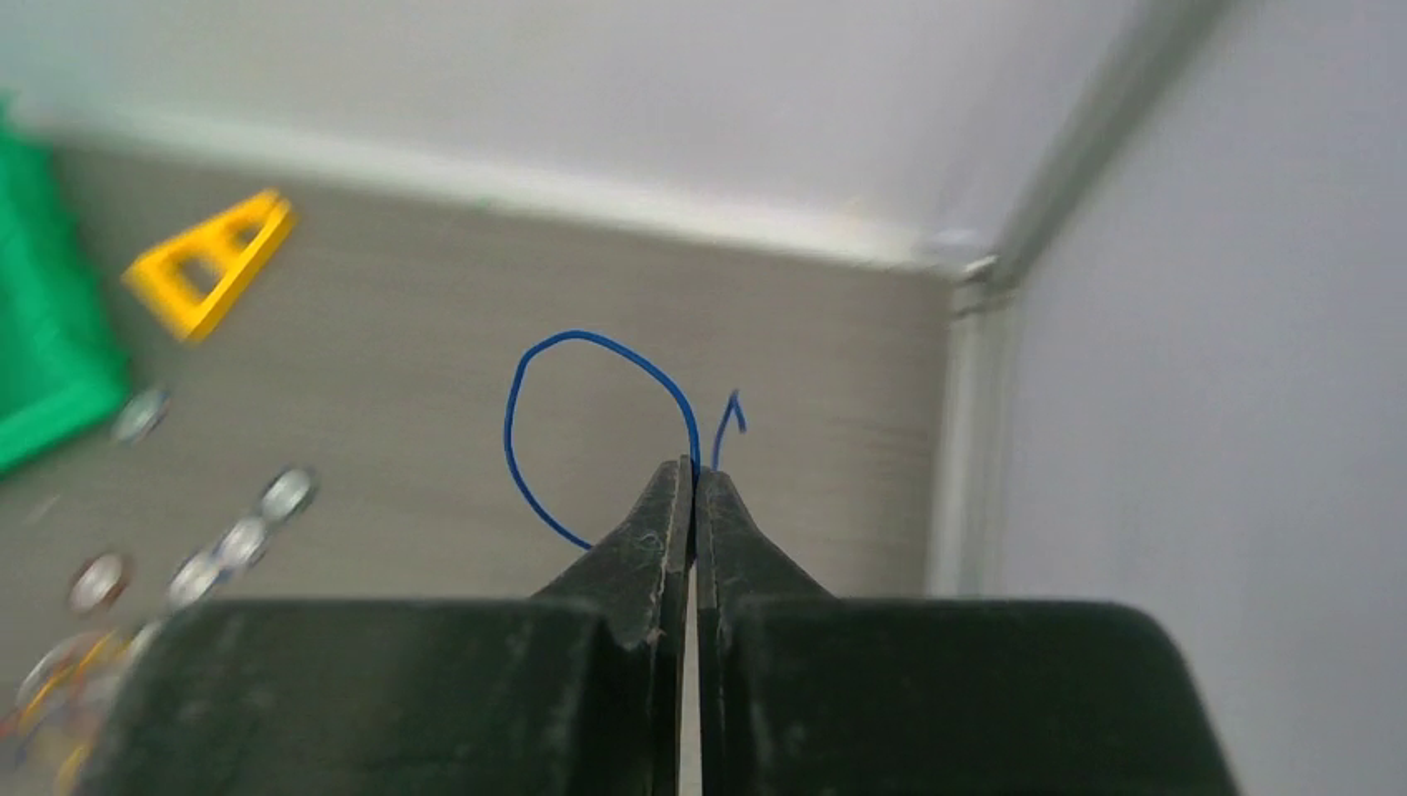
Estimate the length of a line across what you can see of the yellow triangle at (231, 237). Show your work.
Real size ≈ 14.5 cm
Endpoints: (155, 313), (276, 193)
Size in the image = √((276 - 155)² + (313 - 193)²) = 170 px
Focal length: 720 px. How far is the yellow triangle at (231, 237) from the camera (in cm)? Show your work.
Depth = focal length × real size / size in the image = 720 × 14.5 / 170 = 61.4 cm
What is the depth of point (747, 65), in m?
0.47
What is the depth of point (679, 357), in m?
0.58
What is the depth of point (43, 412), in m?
0.53
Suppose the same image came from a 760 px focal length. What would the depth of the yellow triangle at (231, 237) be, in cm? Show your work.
Depth = focal length × real size / size in the image = 760 × 14.5 / 170 = 64.8 cm
